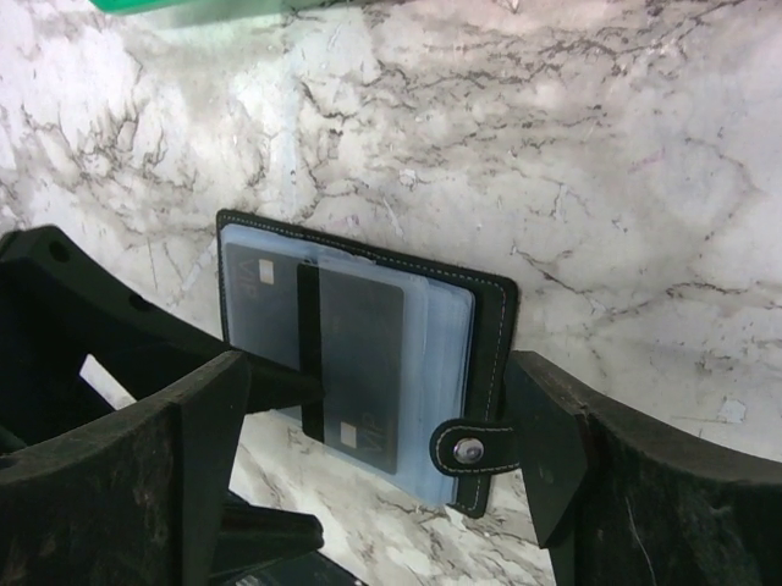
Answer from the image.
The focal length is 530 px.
Question: From the camera's view, is the card holder located at <494, 289> to the right of my hand? True or false?
Answer: True.

Question: Which horizontal direction does the card holder located at <494, 289> take toward the dark card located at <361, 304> in this image, right or left?
Answer: Left.

